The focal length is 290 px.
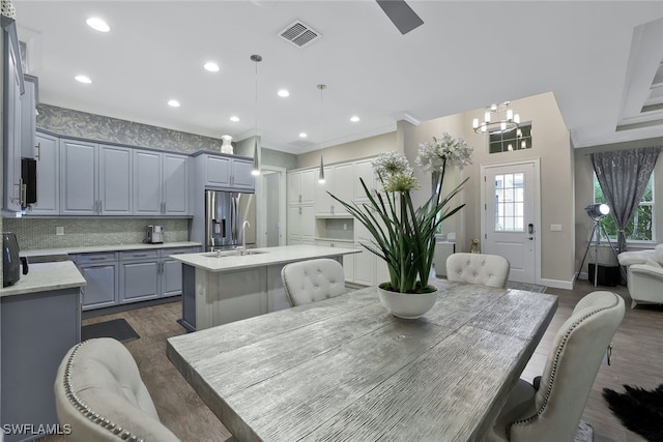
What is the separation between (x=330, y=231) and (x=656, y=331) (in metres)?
4.57

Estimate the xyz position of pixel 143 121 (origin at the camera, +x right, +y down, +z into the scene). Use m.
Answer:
(-2.96, -1.56, 4.61)

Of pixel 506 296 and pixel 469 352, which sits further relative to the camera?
pixel 506 296

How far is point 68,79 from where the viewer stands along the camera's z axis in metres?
3.30

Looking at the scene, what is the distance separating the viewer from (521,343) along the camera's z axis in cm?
113

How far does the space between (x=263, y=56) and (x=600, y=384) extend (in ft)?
13.0

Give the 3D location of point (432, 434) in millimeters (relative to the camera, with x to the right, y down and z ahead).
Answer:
(224, 474, 650)

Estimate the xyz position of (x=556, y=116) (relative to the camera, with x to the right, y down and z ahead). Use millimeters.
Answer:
(4022, -1868, 5227)

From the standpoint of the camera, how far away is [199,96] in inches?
149

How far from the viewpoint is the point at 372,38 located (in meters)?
2.52

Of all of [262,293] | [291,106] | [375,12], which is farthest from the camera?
[291,106]

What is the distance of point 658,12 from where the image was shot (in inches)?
83.1

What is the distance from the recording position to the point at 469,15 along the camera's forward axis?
2.22 metres

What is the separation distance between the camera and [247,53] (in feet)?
9.15

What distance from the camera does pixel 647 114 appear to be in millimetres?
4461

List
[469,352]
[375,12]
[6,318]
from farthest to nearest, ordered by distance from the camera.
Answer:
[375,12], [6,318], [469,352]

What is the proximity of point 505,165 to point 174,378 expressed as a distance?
20.6ft

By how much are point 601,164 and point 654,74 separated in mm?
3111

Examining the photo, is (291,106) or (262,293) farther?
(291,106)

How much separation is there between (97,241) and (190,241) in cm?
122

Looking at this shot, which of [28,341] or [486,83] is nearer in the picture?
[28,341]

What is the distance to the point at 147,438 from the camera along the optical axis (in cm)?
43

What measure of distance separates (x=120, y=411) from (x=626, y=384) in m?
3.22
